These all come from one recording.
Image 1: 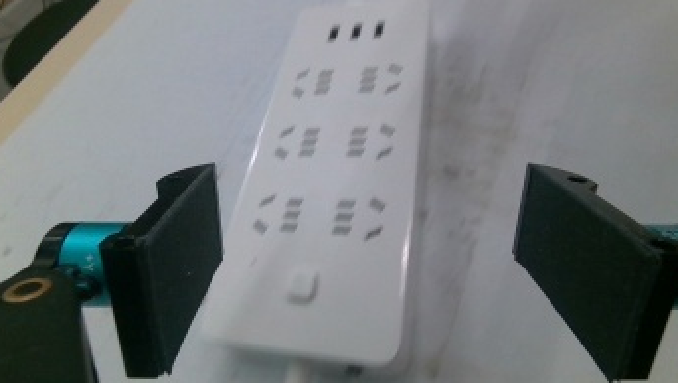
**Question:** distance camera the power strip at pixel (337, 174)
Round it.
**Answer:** From the viewpoint of this photo, the power strip at pixel (337, 174) is 21 centimeters away.

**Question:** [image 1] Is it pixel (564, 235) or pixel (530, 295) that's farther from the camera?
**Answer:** Depth comparison of pixel (564, 235) and pixel (530, 295): the farther is pixel (530, 295).

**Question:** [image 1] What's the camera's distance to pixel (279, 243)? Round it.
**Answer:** The camera sees pixel (279, 243) at a depth of 19 centimeters.

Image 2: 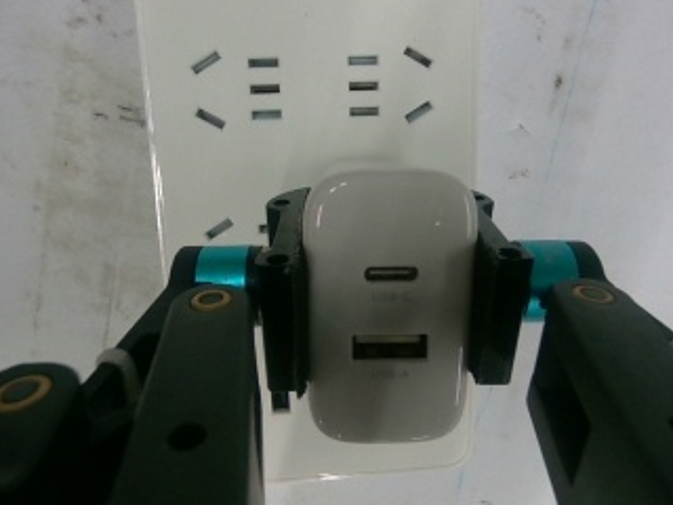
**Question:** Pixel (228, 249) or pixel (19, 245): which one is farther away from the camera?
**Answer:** In this photo, of pixel (228, 249) and pixel (19, 245), the more distant one is pixel (19, 245).

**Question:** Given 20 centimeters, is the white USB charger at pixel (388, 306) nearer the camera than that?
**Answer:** Yes

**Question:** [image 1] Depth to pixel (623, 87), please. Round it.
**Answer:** Pixel (623, 87) sits 23 centimeters from the camera.

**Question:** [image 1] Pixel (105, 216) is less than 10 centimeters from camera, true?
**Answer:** No

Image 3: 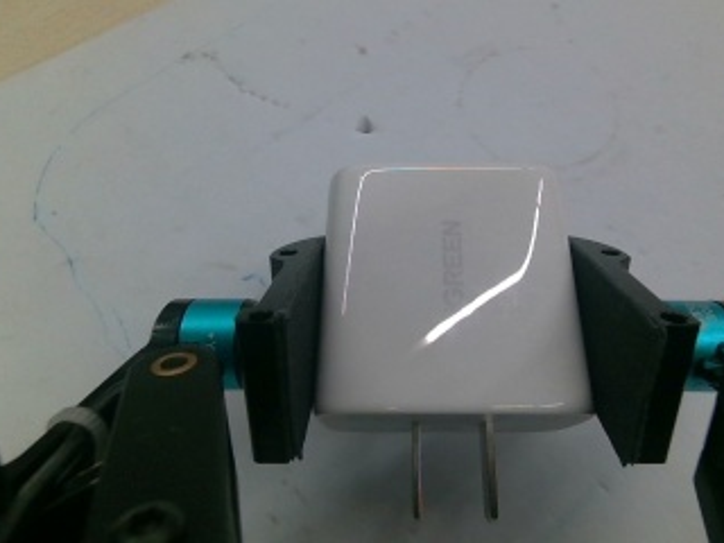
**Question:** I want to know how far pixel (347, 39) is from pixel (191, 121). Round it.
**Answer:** Between pixel (347, 39) and pixel (191, 121), the distance is 6 centimeters.

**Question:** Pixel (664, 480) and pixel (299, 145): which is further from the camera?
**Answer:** Between pixel (664, 480) and pixel (299, 145), the one lying at greater depth is pixel (299, 145).

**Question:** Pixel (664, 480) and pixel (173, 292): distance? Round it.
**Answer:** Going straight from pixel (664, 480) to pixel (173, 292) covers 13 centimeters.

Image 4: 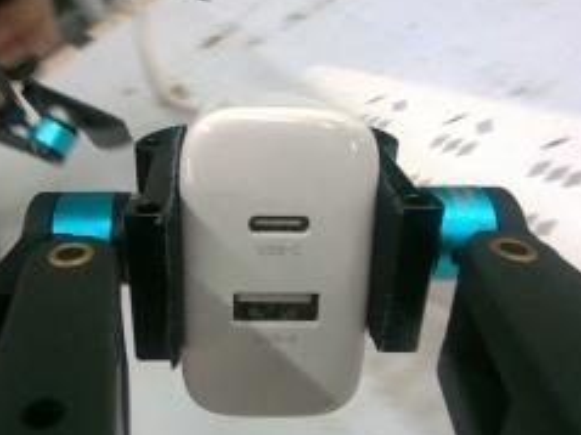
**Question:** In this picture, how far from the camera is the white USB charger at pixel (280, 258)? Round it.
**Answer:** The z-distance from the camera to the white USB charger at pixel (280, 258) is 9 centimeters.

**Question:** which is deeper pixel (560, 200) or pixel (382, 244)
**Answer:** From the camera's viewpoint, the farther of pixel (560, 200) and pixel (382, 244) is pixel (560, 200).

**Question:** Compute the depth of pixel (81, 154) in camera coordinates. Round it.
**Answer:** Judging by eye, pixel (81, 154) is 38 centimeters from the camera.

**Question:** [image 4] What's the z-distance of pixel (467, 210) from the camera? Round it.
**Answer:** Pixel (467, 210) has a depth from the camera of 10 centimeters.

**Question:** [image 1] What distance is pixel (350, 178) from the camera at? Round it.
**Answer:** Seen from the camera, pixel (350, 178) lies at a depth of 20 centimeters.

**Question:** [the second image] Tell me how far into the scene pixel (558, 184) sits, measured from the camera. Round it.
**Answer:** The depth at pixel (558, 184) is 15 centimeters.

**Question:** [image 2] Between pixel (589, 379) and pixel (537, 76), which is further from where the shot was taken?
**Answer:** Comparing pixel (589, 379) and pixel (537, 76), the more distant object is pixel (537, 76).

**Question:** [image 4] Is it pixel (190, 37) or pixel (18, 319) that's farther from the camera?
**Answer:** Comparing how far pixel (190, 37) and pixel (18, 319) are from the camera, the farther is pixel (190, 37).

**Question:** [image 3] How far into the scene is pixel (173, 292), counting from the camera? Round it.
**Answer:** The estimated depth of pixel (173, 292) from the camera is 14 centimeters.

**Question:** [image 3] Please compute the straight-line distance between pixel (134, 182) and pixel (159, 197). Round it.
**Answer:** The distance separating pixel (134, 182) and pixel (159, 197) is roughly 1 centimeter.

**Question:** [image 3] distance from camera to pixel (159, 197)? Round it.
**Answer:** Pixel (159, 197) is at a depth of 15 centimeters.

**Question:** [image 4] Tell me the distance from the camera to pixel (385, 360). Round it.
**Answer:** The image puts pixel (385, 360) at a depth of 22 centimeters.

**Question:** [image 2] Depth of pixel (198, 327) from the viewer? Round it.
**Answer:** Relative to the camera, pixel (198, 327) sits at a depth of 7 centimeters.

